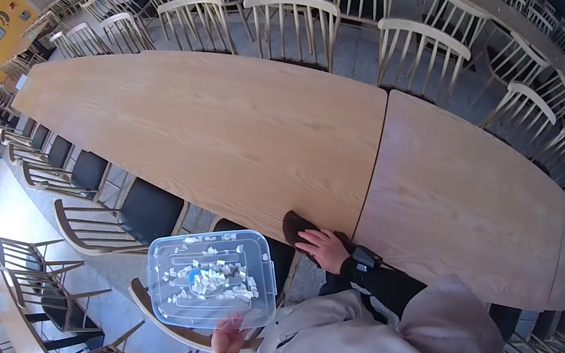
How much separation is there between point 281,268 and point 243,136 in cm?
54.0

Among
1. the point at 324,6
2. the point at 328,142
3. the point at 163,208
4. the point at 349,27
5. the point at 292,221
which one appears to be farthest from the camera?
the point at 349,27

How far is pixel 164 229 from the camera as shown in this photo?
1.036 metres

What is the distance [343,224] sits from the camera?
0.675 metres

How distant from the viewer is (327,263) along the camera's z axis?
0.592m

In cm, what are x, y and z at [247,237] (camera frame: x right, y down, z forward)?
(-8.5, 15.1, 57.4)

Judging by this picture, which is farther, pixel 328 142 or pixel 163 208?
pixel 163 208

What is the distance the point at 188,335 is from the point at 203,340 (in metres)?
0.047

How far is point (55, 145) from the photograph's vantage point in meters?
1.337

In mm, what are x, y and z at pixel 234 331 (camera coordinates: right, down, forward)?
(-110, 395, 508)

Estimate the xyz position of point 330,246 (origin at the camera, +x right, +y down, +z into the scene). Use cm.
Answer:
(13.1, 18.3, 60.8)

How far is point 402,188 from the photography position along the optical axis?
683mm

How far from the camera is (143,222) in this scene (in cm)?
106.1

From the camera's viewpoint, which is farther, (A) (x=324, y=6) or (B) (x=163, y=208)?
(B) (x=163, y=208)

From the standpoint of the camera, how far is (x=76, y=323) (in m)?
1.155

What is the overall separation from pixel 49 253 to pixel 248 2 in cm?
311.3

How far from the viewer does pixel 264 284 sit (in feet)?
1.777

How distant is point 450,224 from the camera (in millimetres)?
642

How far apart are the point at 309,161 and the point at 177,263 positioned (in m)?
0.488

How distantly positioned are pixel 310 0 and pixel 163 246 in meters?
1.120

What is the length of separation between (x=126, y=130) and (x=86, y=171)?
82.7 cm

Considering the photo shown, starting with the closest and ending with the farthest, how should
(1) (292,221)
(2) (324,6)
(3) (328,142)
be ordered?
(1) (292,221), (3) (328,142), (2) (324,6)
